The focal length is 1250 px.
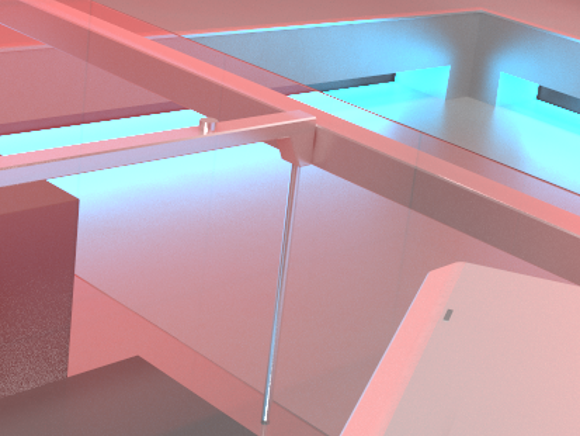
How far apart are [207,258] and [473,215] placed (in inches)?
5.6

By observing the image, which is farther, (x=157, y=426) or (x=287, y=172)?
(x=287, y=172)

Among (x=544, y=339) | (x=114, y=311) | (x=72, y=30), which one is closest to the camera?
(x=544, y=339)

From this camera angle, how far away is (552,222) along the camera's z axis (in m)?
0.59

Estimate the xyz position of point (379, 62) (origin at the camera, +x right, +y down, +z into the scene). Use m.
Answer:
(0.23, -0.40, 3.16)

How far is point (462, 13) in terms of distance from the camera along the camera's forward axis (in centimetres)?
332

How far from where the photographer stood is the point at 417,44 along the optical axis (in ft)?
10.6

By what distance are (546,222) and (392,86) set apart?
2.92 meters

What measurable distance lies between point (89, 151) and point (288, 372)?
0.22 m

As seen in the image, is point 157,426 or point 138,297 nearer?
point 157,426

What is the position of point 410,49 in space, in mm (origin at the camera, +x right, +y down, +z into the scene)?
(314, -438, 3226)

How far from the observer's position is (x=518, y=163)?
9.64 feet

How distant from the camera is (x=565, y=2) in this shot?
3655 millimetres

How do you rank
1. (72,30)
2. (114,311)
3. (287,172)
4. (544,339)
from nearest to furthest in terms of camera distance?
(544,339) < (114,311) < (287,172) < (72,30)

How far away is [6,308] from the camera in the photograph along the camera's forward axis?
1.48 ft

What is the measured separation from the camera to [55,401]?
1.30 ft

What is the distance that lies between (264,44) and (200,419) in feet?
8.26

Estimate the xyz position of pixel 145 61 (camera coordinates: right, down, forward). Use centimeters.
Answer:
(-9, -10, 78)

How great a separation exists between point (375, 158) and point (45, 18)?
0.31 metres

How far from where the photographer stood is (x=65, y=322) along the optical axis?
0.44m

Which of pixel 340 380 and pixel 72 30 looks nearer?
pixel 340 380

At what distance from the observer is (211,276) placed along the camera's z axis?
491mm

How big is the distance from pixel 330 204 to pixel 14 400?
0.22 metres
